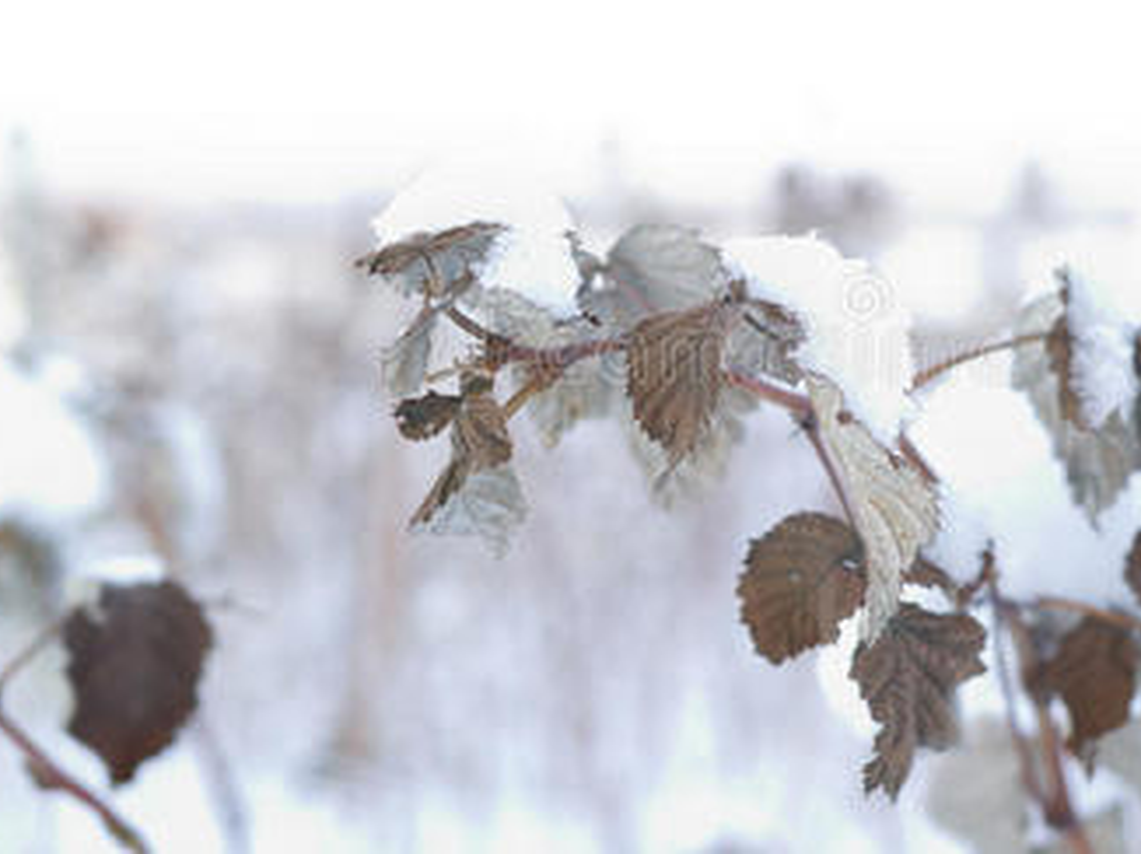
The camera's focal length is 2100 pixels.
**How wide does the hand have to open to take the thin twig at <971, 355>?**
In reality, the thin twig at <971, 355> is 0.2 cm wide.

